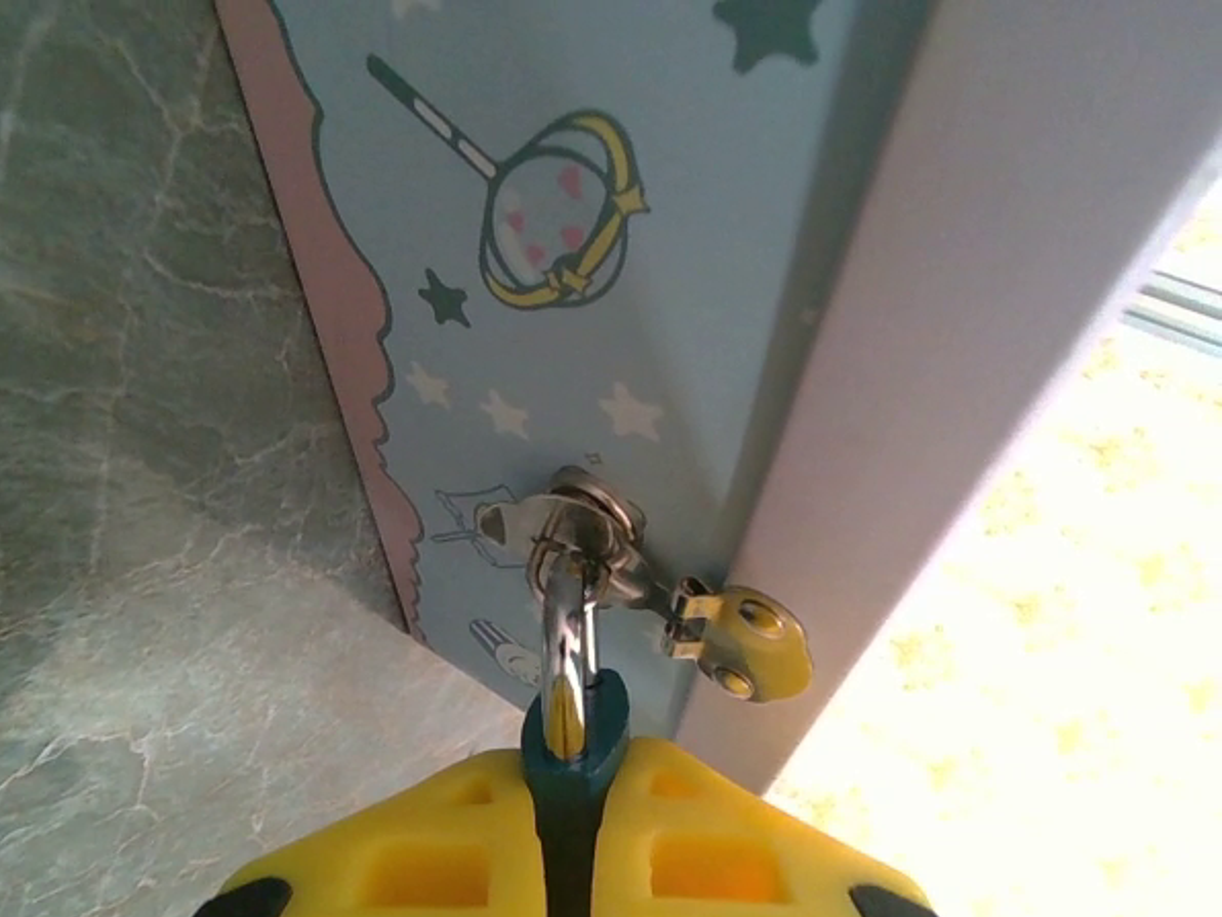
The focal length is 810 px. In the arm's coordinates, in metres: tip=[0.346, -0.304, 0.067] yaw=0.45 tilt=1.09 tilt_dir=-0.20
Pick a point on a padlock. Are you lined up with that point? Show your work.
Padlock: pixel (597, 723)
Where the gripper would land, going straight down: (232, 570)
Offset right in the image ≈ 0.006 m
Offset up in the image ≈ 0.015 m, after correcting for the viewing angle (in raw pixels, the point is below the landing spot)
Image right, in the arm's axes = (cos(yaw), sin(yaw)) = (cos(0.45), sin(0.45)) = (0.900, 0.435)
Image up, in the arm's axes = (-sin(yaw), cos(yaw)) = (-0.435, 0.900)
Move = offset right * image right + offset up * image up = 0.006 * (0.900, 0.435) + 0.015 * (-0.435, 0.900) = (-0.001, 0.016) m
New position = tip + move = (0.346, -0.304) + (-0.001, 0.016) = (0.345, -0.288) m
Distance to move = sqrt((-0.001)^2 + 0.016^2) = 0.016 m
Lined up (within 0.02 m)? 0.016 < 0.02, so yes
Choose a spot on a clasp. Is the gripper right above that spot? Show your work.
Clasp: pixel (597, 513)
Where the gripper would land, going straight down: (232, 570)
Offset right in the image ≈ 0.020 m
Offset up in the image ≈ 0.028 m
Image right, in the arm's axes = (cos(yaw), sin(yaw)) = (cos(0.45), sin(0.45)) = (0.900, 0.435)
Image up, in the arm's axes = (-sin(yaw), cos(yaw)) = (-0.435, 0.900)
Move = offset right * image right + offset up * image up = 0.020 * (0.900, 0.435) + 0.028 * (-0.435, 0.900) = (0.006, 0.034) m
New position = tip + move = (0.346, -0.304) + (0.006, 0.034) = (0.352, -0.270) m
Distance to move = sqrt(0.006^2 + 0.034^2) = 0.035 m
Lined up (within 0.02 m)? 0.035 >= 0.02, so no
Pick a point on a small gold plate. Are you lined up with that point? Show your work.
Small gold plate: pixel (741, 641)
Where the gripper would land, going straight down: (232, 570)
Offset right in the image ≈ 0.019 m
Offset up in the image ≈ 0.021 m, after correcting for the viewing angle (in raw pixels, the point is below the landing spot)
Image right, in the arm's axes = (cos(yaw), sin(yaw)) = (cos(0.45), sin(0.45)) = (0.900, 0.435)
Image up, in the arm's axes = (-sin(yaw), cos(yaw)) = (-0.435, 0.900)
Move = offset right * image right + offset up * image up = 0.019 * (0.900, 0.435) + 0.021 * (-0.435, 0.900) = (0.008, 0.027) m
New position = tip + move = (0.346, -0.304) + (0.008, 0.027) = (0.354, -0.277) m
Distance to move = sqrt(0.008^2 + 0.027^2) = 0.028 m
Lined up (within 0.02 m)? 0.028 >= 0.02, so no
